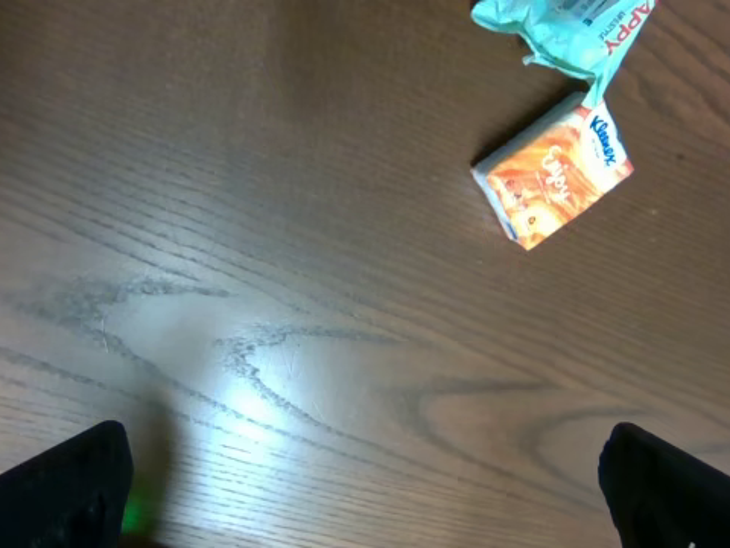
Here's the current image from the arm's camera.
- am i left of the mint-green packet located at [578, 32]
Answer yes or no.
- Yes
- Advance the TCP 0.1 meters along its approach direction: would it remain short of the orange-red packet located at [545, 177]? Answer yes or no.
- Yes
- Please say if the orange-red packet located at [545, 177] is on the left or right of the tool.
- Right
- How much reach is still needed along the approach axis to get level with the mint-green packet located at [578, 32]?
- 18.6 centimeters
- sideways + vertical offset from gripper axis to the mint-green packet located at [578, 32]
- Right by 10.1 centimeters, up by 7.3 centimeters
